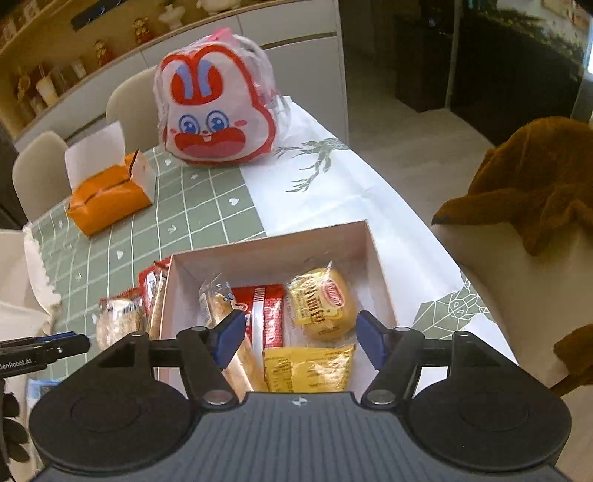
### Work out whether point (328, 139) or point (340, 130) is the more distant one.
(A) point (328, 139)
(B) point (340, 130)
(B) point (340, 130)

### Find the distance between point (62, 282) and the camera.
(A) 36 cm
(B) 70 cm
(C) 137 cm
(A) 36 cm

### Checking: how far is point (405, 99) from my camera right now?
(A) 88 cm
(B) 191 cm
(B) 191 cm

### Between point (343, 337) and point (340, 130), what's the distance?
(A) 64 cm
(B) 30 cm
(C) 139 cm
(C) 139 cm

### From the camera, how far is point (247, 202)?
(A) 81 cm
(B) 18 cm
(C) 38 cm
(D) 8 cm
(C) 38 cm

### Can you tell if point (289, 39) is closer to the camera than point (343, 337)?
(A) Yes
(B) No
(B) No

